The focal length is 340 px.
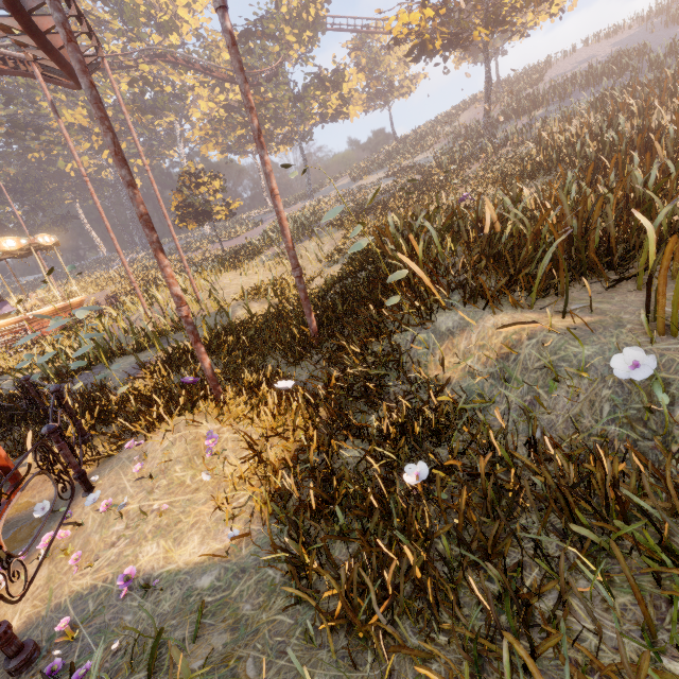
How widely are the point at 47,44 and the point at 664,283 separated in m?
14.8

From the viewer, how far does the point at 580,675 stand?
54.1 inches

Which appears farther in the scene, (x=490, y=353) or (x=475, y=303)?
(x=475, y=303)

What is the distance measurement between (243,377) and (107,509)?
3202 mm

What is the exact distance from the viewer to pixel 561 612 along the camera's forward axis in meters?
1.86

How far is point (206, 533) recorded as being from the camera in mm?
3656

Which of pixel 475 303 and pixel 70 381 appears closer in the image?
pixel 475 303

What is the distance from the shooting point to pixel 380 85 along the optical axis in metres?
44.9

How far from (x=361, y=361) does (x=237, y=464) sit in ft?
7.20

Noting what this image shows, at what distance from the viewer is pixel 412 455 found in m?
3.53

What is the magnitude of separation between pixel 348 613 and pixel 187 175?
1312 inches

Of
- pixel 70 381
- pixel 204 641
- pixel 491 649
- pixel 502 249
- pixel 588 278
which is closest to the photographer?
pixel 491 649

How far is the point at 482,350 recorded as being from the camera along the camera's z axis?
3.97 m

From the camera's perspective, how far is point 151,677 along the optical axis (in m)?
1.99

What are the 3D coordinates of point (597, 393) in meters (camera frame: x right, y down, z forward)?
(2.28, 0.47, 2.99)

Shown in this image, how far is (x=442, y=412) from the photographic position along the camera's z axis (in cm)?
372

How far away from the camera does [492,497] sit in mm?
2680

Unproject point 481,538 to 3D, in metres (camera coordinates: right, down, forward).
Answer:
(0.99, 1.40, 2.38)

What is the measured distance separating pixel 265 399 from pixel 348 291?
9.82 ft

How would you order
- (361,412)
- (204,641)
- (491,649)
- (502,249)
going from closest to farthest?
(491,649), (204,641), (361,412), (502,249)

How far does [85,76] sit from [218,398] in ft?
15.1

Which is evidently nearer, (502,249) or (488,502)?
(488,502)

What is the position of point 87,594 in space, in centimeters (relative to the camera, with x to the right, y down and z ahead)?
(-244, 247, 329)
